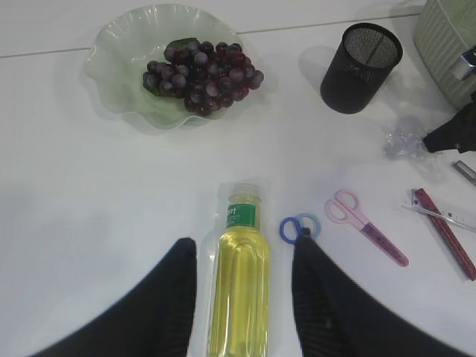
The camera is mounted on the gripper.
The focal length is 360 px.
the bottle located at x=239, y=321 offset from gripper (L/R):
0.4 centimeters to the left.
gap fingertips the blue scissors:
36.6 centimeters.
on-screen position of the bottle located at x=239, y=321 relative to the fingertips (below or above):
Below.
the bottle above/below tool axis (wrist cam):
21.8 centimeters down.
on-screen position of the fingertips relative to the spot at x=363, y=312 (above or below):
Above.
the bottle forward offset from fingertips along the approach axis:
20.5 centimeters.
